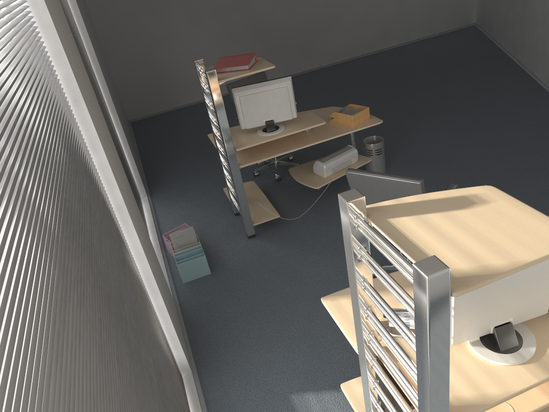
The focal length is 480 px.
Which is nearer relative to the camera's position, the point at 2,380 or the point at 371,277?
the point at 2,380

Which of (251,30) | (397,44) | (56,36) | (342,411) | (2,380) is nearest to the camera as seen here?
(2,380)

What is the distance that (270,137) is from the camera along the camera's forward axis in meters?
4.06

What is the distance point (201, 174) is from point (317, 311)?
2.87 meters

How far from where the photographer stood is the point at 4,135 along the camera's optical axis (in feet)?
3.35

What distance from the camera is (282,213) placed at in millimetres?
4671

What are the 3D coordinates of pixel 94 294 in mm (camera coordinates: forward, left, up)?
(1325, 503, -247)

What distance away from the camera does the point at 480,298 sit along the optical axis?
1.72 meters

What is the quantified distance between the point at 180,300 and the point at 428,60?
6276 mm

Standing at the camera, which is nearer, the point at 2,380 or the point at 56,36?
the point at 2,380

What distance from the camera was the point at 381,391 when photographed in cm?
209

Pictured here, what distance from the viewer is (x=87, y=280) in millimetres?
1287

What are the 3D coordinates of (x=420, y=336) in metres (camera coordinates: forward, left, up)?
(1.43, -0.44, -0.39)

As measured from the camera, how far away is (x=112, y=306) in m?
1.53

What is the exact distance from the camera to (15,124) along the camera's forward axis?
3.63 feet

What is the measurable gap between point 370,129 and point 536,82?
2.40 metres

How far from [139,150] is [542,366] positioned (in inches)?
239

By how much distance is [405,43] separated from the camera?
30.0 ft

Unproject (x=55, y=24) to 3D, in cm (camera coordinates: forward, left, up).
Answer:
(205, 94, 78)

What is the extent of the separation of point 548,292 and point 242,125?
2.88 metres

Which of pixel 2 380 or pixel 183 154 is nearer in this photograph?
pixel 2 380

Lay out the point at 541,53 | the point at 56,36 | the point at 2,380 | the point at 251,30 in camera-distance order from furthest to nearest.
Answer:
1. the point at 251,30
2. the point at 541,53
3. the point at 56,36
4. the point at 2,380

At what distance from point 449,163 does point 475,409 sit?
12.0ft
